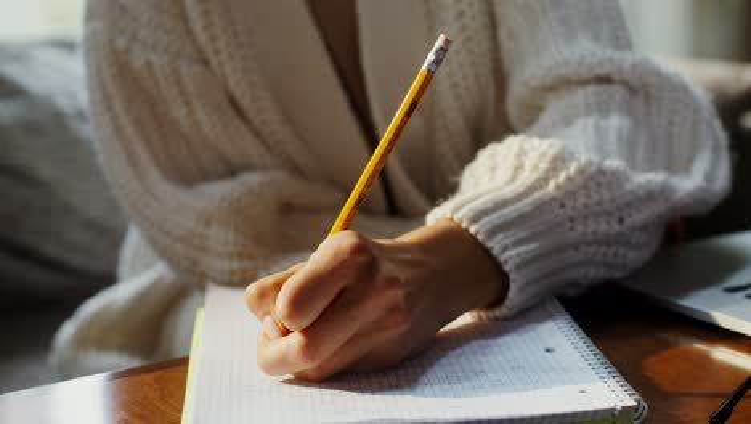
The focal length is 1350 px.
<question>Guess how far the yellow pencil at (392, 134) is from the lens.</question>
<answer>Around 70.1 centimetres.</answer>
